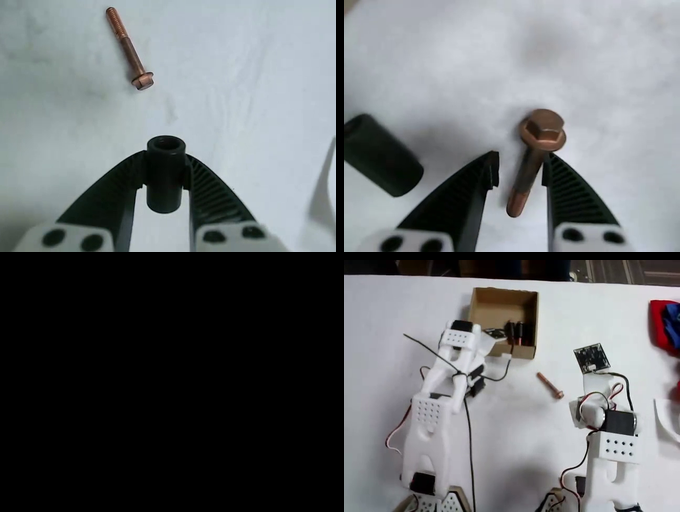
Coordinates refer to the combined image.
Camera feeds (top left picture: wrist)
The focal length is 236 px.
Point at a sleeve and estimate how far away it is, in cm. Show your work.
Location: (166, 184)
Edges: (168, 135), (168, 213)
Size in the image = 213 - 135 = 78 px
Actual size: about 4.3 cm
Depth = focal length * actual size / size in the image = 236 * 4.3 / 78 = 13.0 cm
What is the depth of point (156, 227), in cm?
21.3
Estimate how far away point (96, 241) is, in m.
0.07
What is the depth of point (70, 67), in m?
0.20
